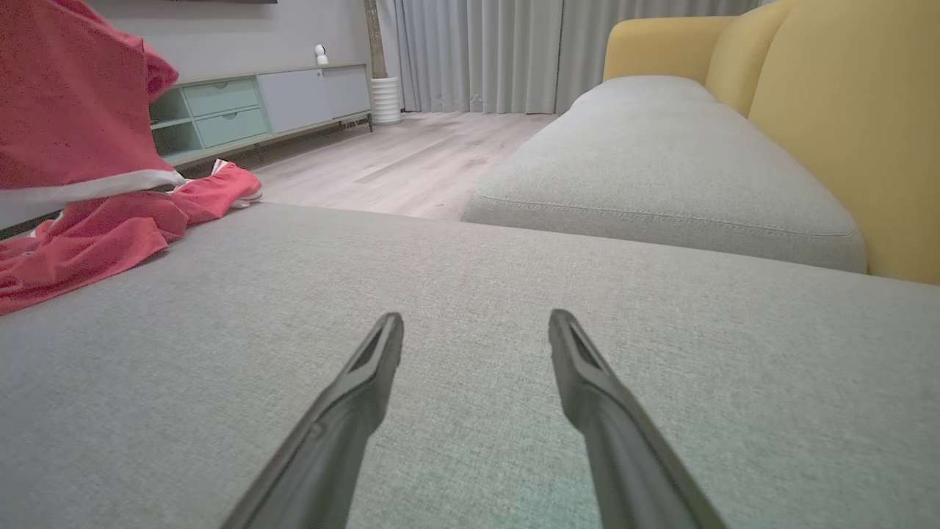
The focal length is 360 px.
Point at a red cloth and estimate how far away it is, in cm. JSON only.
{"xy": [112, 230], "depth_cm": 31.7}
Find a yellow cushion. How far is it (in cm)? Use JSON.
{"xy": [847, 98], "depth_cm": 58.3}
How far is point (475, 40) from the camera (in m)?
3.353
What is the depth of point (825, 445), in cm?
14.4
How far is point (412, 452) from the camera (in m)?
0.152
